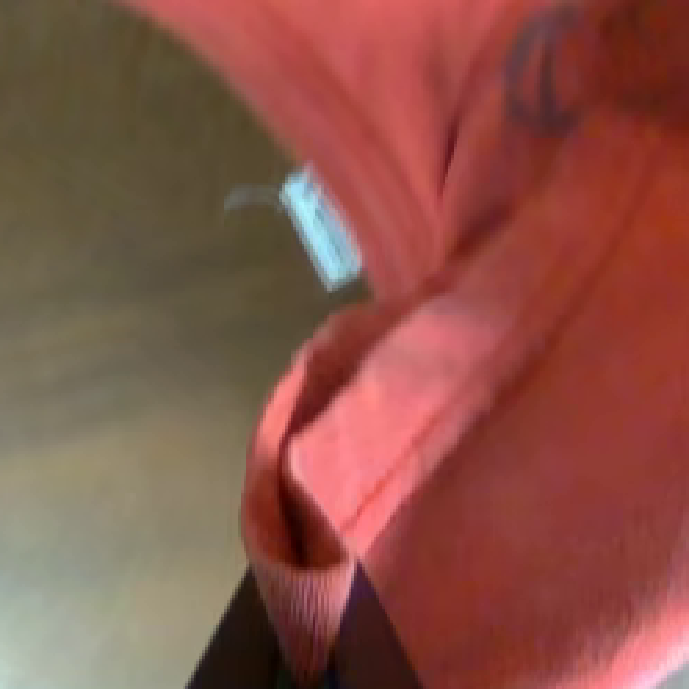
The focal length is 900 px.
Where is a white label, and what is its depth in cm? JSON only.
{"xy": [327, 242], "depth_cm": 25.4}
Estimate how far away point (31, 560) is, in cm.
26.9
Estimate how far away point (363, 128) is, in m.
0.248
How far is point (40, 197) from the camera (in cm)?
25.1
